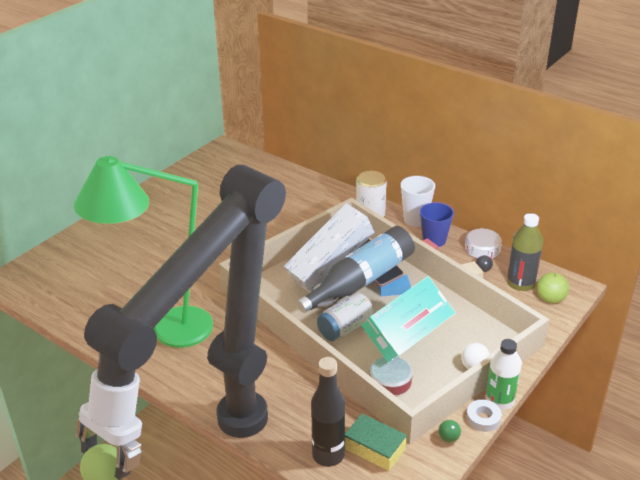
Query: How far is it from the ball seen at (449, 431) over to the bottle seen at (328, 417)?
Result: Around 0.25 meters, point to point.
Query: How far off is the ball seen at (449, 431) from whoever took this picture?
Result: Its depth is about 1.60 meters.
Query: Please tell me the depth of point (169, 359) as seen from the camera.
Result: Close to 1.81 meters.
